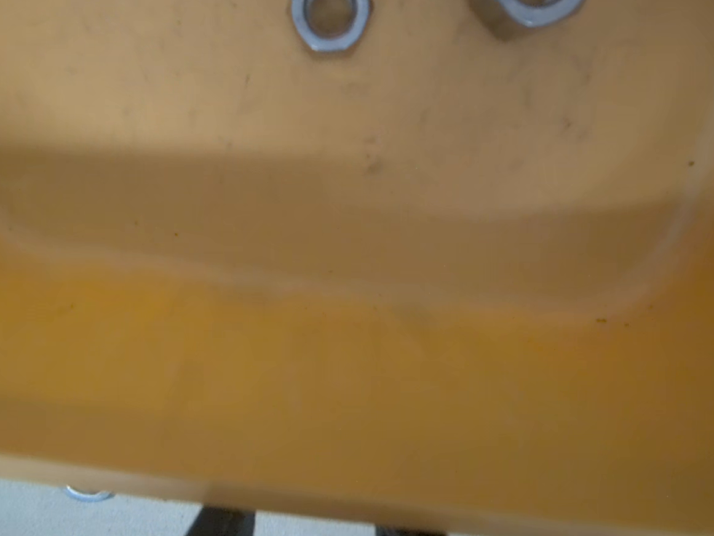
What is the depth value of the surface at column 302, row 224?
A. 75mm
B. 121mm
B
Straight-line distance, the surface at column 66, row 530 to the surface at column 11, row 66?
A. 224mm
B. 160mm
B
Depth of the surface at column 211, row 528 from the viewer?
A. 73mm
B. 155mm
A
